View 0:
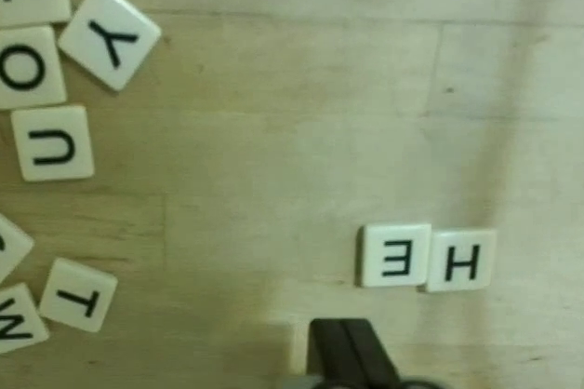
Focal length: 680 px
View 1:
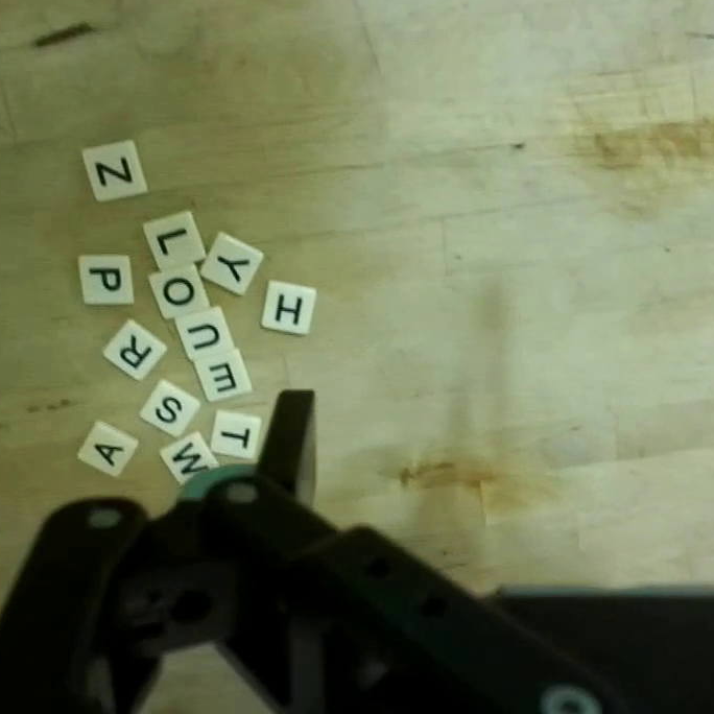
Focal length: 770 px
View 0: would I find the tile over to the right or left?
Left

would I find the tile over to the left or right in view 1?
Left

